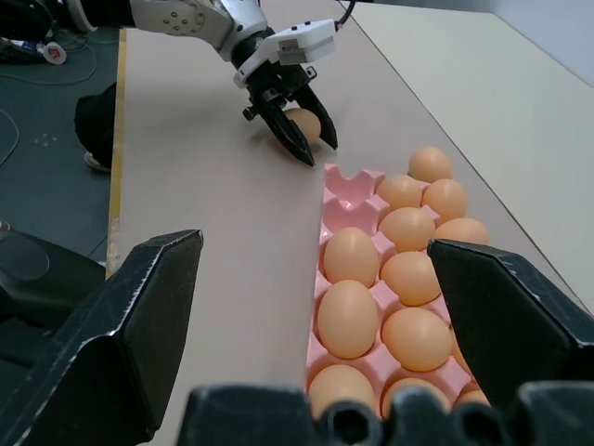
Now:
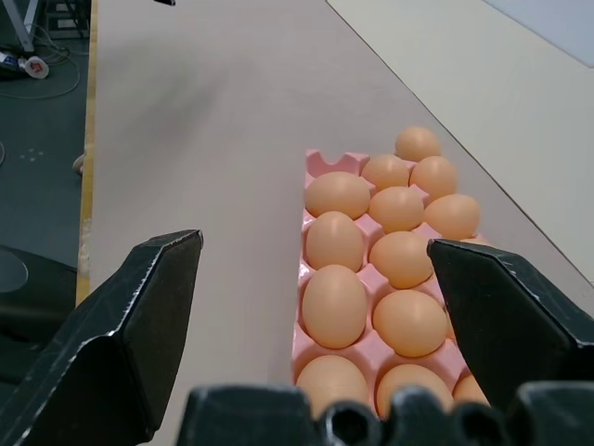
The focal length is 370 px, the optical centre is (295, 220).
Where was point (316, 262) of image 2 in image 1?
[333, 276]
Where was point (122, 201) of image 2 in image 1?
[149, 202]
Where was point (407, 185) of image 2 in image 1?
[420, 205]
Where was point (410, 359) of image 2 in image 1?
[415, 373]
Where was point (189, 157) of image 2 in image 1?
[213, 163]
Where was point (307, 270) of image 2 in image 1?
[323, 283]
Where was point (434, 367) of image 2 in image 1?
[437, 382]
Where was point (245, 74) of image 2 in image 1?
hidden
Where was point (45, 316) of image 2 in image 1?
[63, 304]
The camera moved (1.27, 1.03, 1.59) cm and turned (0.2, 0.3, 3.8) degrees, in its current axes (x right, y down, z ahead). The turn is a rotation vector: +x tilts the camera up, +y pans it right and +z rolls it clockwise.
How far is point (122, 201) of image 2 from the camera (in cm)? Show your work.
Match in image 1: (149, 202)
Lens distortion: small
Without the rotation = (149, 202) rotated by (-0.2, -0.3, -3.8) degrees = (146, 213)
Shift in x = 146 - 122 = 24 px
Pixels from centre = 146 - 295 = -149 px
Depth = (focal length * move right - pixels from centre * move ahead) / shift = (370 * 1.27 - (-149) * 1.59) / 24 = (469.9 - (-236.91)) / 24 = 706.81 / 24 = 29.5 cm
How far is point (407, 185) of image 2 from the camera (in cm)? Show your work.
Match in image 1: (420, 205)
Lens distortion: small
Without the rotation = (420, 205) rotated by (-0.2, -0.3, -3.8) degrees = (417, 198)
Shift in y = 198 - 185 = 13 px
Pixels from centre = 198 - 220 = -22 px
Depth = (focal length * move down - pixels from centre * move ahead) / shift = (370 * 1.03 - (-22) * 1.59) / 13 = (381.1 - (-34.98)) / 13 = 416.08 / 13 = 32.0 cm
